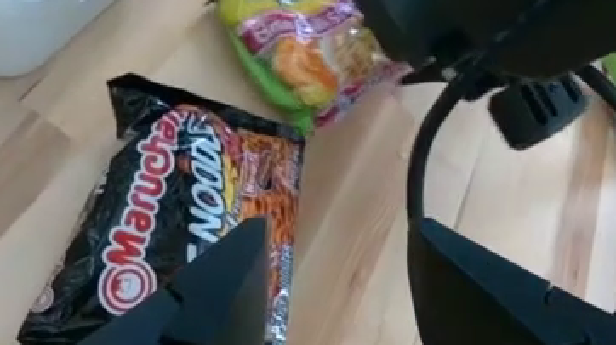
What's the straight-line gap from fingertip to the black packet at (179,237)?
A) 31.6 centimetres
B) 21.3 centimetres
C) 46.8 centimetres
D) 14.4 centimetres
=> D
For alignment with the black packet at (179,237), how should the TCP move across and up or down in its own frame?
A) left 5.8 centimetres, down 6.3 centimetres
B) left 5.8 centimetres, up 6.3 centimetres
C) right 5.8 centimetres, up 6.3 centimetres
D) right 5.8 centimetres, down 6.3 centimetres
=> A
